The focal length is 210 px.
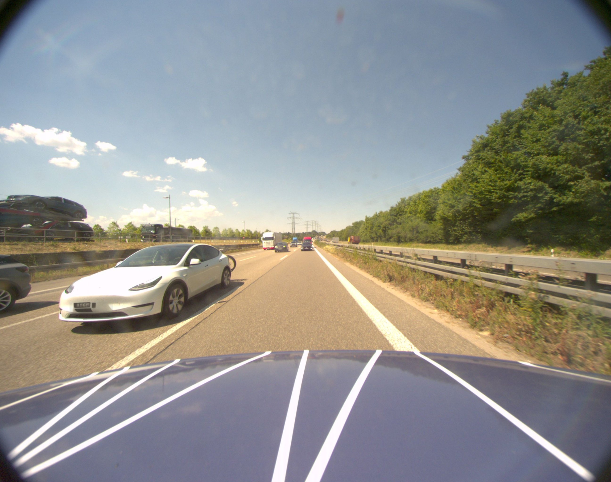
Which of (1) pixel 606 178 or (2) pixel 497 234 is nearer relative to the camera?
(1) pixel 606 178

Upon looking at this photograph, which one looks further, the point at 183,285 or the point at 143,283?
the point at 183,285

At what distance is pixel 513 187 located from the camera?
24798 mm

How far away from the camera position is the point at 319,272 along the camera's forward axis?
37.1 ft

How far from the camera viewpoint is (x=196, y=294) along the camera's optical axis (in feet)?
18.1

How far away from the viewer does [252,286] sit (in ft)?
27.3

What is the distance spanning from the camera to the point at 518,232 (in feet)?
88.2

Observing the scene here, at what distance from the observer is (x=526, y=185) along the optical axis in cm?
2314

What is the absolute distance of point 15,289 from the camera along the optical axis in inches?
226

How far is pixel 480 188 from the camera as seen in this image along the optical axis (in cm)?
2783

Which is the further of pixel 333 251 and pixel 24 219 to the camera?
pixel 333 251

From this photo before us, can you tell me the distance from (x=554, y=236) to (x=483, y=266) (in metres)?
27.8

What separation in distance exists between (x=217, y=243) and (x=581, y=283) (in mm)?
42462

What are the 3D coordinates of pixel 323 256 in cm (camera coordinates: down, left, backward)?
(137, -176, -2252)

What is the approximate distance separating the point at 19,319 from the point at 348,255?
53.0ft

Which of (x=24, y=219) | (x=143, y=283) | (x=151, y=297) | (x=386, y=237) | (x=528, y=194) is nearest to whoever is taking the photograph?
(x=151, y=297)

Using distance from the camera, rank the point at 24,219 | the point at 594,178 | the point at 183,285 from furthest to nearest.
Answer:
1. the point at 594,178
2. the point at 24,219
3. the point at 183,285

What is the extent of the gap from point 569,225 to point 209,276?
33380mm

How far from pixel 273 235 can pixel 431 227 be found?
113 feet

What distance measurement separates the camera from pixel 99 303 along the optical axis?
3.82 metres

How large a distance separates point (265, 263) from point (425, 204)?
46308mm

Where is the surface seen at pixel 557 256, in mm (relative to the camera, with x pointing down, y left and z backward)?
(1297, -25185, -21520)

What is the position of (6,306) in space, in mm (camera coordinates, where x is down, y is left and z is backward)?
(1583, 7573, -5411)
